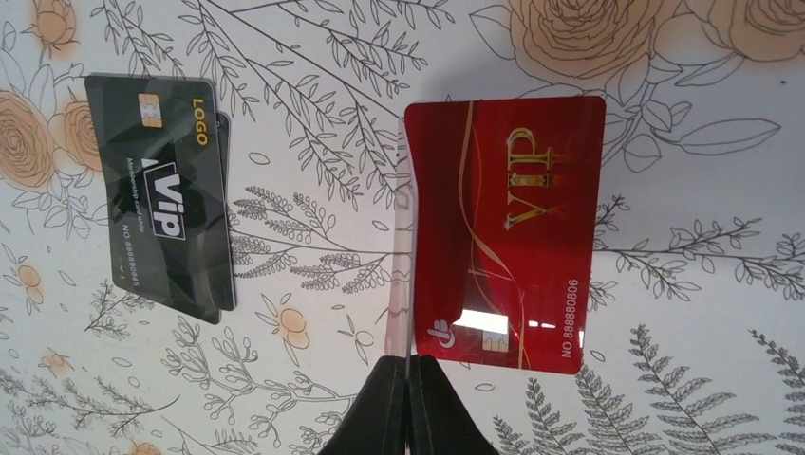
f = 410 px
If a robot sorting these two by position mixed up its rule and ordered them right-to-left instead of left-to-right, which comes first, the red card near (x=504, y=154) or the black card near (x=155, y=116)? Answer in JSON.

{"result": "the red card"}

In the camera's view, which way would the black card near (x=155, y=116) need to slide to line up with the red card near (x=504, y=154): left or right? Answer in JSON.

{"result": "right"}

